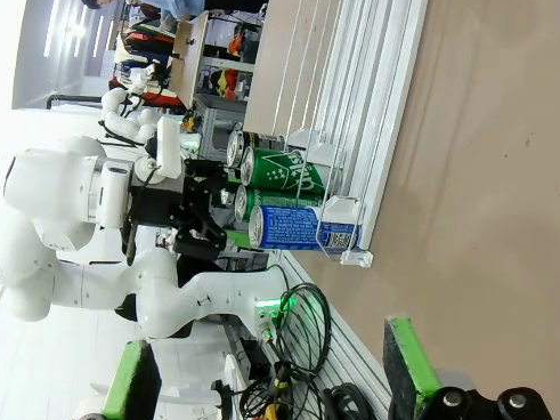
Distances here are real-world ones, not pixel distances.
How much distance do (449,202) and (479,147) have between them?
0.064 metres

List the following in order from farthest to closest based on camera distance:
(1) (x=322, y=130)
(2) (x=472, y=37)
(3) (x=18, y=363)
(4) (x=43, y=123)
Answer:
(4) (x=43, y=123)
(3) (x=18, y=363)
(1) (x=322, y=130)
(2) (x=472, y=37)

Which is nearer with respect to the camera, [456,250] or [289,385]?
[456,250]

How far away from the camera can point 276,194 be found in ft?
1.836

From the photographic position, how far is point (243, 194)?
0.557 metres

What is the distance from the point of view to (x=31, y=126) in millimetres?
3517

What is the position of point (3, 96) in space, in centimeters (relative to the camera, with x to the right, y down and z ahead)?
(-269.6, -111.8, 331.3)

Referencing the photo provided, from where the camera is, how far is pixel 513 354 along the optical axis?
0.292m

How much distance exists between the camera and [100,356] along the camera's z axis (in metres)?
3.209

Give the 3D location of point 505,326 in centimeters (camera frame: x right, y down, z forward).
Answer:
(19.0, 9.8, 30.5)

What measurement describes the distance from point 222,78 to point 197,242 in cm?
382.4

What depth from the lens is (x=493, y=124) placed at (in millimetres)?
338

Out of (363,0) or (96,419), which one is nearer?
(96,419)

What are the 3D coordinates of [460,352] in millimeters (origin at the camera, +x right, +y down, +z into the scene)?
(170, 134, 352)

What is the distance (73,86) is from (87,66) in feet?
2.364

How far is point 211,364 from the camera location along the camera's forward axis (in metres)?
3.520

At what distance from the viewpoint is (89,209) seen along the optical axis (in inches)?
18.82

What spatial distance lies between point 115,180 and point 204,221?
129 mm

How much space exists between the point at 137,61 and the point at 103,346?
2.710 m

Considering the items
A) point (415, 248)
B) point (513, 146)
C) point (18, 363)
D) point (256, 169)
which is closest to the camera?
point (513, 146)

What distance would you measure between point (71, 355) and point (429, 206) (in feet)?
11.629

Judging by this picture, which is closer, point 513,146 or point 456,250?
point 513,146

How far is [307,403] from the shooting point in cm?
92.9
